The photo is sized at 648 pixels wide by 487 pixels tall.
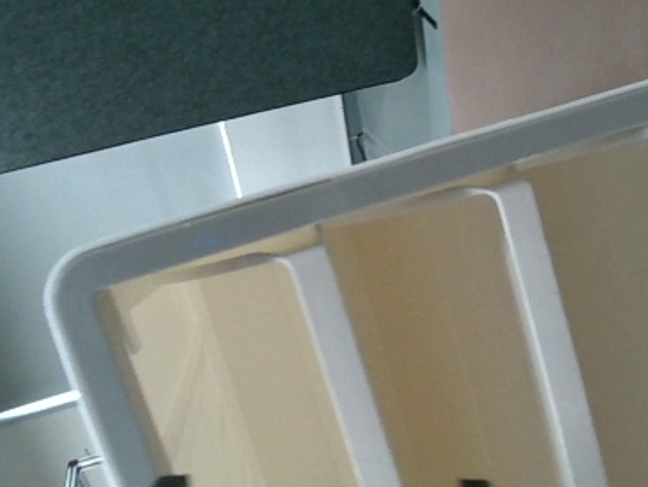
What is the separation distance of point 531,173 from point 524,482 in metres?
0.108

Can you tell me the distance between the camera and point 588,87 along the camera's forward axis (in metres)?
0.429

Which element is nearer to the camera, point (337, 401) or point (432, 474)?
point (337, 401)

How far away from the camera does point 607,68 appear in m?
0.403

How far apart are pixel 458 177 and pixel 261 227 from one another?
6.0cm

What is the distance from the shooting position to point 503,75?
1.772 feet

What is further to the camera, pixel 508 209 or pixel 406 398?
pixel 406 398

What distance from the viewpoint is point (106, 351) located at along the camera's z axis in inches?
7.22

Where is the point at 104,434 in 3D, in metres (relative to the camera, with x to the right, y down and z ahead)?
(-0.060, 0.052, 0.183)

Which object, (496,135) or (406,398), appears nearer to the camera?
(496,135)

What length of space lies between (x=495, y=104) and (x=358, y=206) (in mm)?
415

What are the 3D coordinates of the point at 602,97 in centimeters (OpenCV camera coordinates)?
(8.4, -4.4, 19.9)

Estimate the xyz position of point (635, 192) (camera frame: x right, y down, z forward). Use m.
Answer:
(0.108, -0.018, 0.227)

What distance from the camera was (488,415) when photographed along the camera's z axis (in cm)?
22.7

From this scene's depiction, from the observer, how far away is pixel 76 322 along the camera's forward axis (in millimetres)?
181

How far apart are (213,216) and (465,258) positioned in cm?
8.2

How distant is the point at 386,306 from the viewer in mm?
224

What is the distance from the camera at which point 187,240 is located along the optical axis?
0.618ft

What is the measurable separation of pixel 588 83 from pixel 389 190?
29.2 centimetres

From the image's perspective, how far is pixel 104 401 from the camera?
0.183 meters
